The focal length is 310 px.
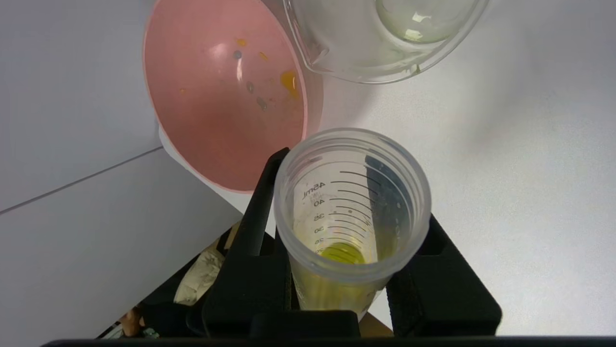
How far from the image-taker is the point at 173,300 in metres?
0.916

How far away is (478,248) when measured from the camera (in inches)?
9.83

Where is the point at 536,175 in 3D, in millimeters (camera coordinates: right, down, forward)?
(157, 3, 209)

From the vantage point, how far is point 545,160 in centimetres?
20.2

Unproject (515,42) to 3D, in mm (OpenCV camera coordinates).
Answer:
(127, -78, 186)

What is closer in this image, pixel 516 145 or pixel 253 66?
pixel 516 145

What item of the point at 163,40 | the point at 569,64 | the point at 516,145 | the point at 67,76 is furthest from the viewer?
the point at 67,76

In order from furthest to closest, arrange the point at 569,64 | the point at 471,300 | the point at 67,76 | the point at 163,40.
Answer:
the point at 67,76 > the point at 163,40 > the point at 569,64 > the point at 471,300

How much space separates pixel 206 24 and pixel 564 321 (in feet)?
1.183

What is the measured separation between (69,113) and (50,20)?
84 mm

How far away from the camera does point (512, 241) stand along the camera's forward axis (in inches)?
9.20

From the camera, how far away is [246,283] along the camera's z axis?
0.232 ft

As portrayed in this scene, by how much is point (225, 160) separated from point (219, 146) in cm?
1.6

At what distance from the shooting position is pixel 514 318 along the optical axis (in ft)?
0.848

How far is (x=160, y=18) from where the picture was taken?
0.219m

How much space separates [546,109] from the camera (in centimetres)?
19.1

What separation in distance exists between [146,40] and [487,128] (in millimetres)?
251

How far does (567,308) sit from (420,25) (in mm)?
236

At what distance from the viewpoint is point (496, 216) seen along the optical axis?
23.3cm

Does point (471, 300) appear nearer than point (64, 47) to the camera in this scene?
Yes

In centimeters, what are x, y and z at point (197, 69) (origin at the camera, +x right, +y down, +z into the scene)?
(-9.2, -8.7, 26.5)

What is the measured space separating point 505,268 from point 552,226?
5.1 cm

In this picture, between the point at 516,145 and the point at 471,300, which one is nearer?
the point at 471,300
